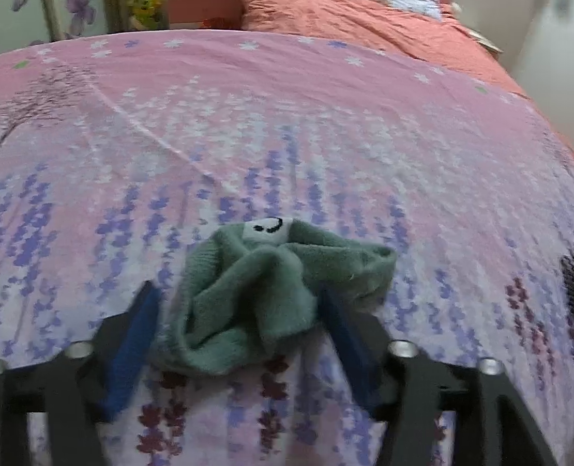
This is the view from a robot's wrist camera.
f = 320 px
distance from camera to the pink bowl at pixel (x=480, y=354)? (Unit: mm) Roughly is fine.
not found
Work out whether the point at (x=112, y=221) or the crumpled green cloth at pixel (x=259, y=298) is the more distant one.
the point at (x=112, y=221)
